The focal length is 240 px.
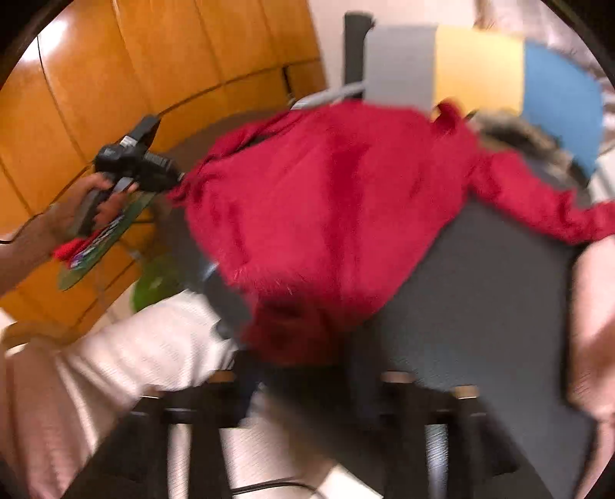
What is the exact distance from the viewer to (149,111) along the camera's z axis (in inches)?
29.32

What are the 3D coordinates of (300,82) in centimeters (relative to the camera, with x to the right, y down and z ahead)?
(-4.9, -126.0, 124.5)

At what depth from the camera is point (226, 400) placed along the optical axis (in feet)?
0.245

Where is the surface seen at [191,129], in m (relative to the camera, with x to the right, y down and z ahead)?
(-0.594, -0.710, 0.958)

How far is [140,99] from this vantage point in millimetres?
677

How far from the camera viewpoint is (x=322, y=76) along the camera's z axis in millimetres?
1311

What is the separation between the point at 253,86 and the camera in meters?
1.063

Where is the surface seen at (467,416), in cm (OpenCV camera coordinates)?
(5.3, 5.0, 5.3)

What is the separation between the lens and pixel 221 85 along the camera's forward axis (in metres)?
0.929

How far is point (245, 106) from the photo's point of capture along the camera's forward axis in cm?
110.5

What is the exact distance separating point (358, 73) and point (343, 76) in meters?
0.129

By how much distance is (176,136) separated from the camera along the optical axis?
91.6cm

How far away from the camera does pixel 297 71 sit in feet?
3.888

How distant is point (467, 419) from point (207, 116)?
1386mm
